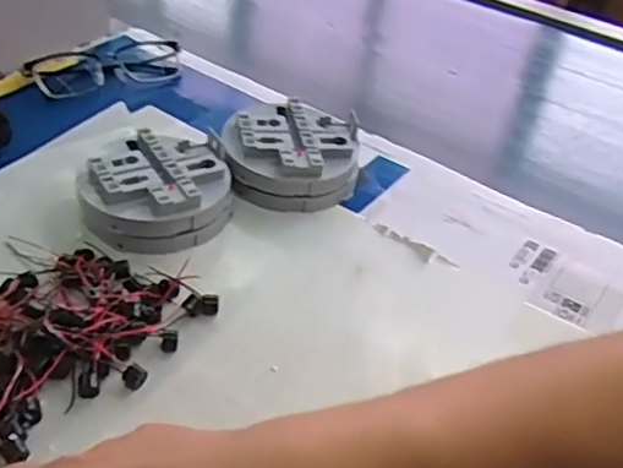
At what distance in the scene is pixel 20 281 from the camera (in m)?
0.41

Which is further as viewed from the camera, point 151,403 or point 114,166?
point 114,166

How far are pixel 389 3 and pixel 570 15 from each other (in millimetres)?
287

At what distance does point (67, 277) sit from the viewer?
1.382 feet

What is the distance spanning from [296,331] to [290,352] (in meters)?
0.02

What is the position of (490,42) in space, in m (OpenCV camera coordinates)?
(0.248, -0.266, 0.964)

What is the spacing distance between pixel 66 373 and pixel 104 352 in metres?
0.03

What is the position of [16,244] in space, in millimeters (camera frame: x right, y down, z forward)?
(-193, 7, 448)

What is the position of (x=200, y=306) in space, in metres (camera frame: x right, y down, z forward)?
(-0.068, 0.044, 0.421)

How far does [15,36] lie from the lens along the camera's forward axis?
2.143 ft

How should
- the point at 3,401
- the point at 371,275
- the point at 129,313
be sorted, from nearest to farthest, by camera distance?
the point at 3,401 < the point at 129,313 < the point at 371,275

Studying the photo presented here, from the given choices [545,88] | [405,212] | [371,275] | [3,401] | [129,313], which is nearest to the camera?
[3,401]

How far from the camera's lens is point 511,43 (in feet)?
3.00

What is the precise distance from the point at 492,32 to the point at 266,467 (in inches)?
32.56

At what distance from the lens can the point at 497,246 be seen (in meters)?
0.50

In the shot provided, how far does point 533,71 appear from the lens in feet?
2.46

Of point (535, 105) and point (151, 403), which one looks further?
point (535, 105)

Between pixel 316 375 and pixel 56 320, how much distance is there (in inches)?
5.79

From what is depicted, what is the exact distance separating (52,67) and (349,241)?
13.22 inches

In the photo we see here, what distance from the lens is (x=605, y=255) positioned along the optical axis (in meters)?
0.50

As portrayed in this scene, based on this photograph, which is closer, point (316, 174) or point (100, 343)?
point (100, 343)

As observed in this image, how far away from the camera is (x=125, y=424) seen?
358mm

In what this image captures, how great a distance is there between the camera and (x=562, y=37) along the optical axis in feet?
2.80
